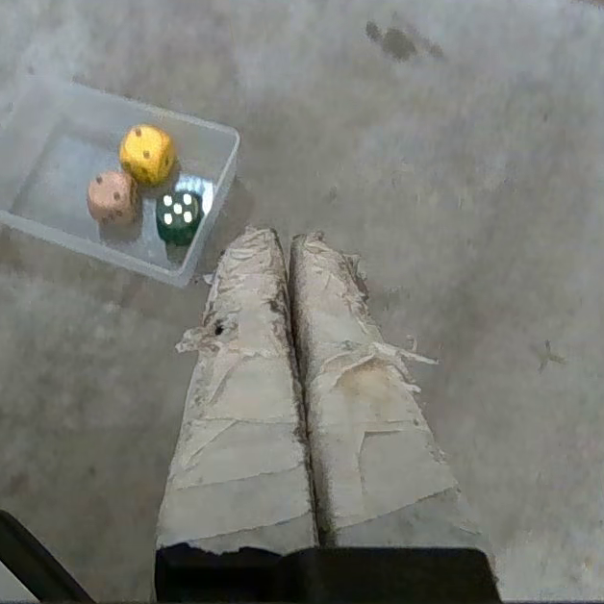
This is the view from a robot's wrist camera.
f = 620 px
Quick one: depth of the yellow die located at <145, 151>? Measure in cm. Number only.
69.7
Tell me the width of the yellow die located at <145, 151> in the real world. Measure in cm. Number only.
6.4
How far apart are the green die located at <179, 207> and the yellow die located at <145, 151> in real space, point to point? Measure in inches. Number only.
3.2
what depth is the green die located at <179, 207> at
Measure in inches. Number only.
26.5
